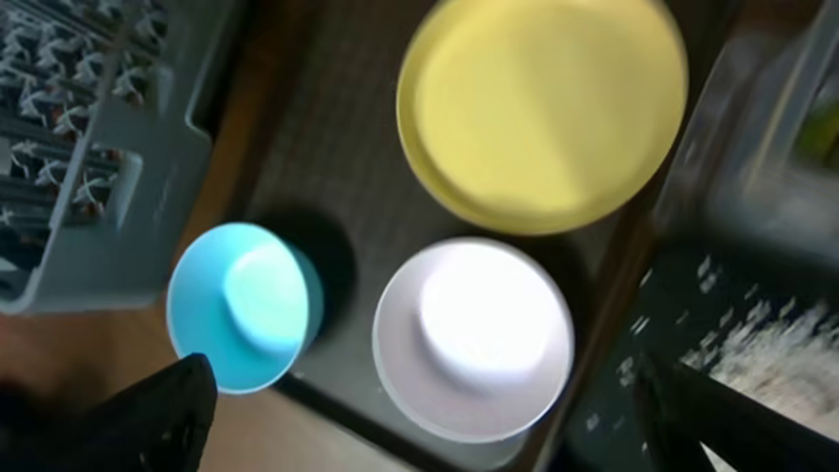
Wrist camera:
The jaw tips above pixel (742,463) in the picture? Yes.
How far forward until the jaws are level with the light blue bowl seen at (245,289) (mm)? 227 millimeters.
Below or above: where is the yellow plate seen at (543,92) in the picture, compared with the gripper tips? Above.
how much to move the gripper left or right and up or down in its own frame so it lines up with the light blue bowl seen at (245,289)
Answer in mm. Left: 141 millimeters and down: 115 millimeters.
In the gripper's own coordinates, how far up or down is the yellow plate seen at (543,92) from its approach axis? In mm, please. Up: 38 millimeters.
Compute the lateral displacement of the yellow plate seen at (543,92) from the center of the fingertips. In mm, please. Right: 88 millimeters.
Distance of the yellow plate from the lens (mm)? 298 millimeters.
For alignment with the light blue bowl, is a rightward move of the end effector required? No.
